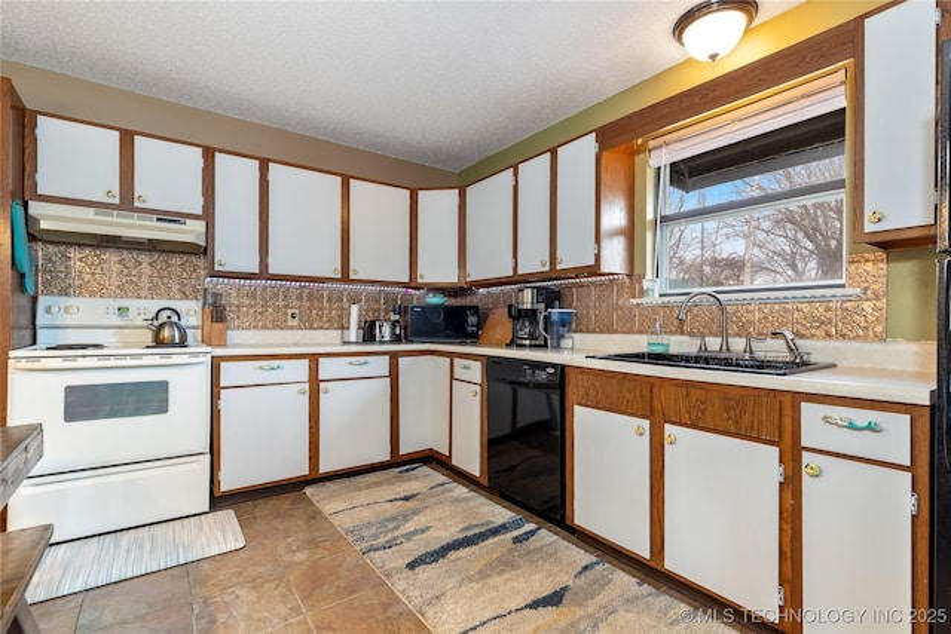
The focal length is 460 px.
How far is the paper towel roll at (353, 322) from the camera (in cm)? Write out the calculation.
Edges: (353, 303), (353, 342)
Actual size: about 30.5 cm
Apparent size = 342 - 303 = 39 px
Depth = focal length * actual size / apparent size = 460 * 30.5 / 39 = 359.7 cm
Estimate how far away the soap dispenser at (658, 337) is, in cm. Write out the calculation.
Edges: (658, 316), (658, 353)
Actual size: about 19.9 cm
Apparent size = 353 - 316 = 37 px
Depth = focal length * actual size / apparent size = 460 * 19.9 / 37 = 247.4 cm
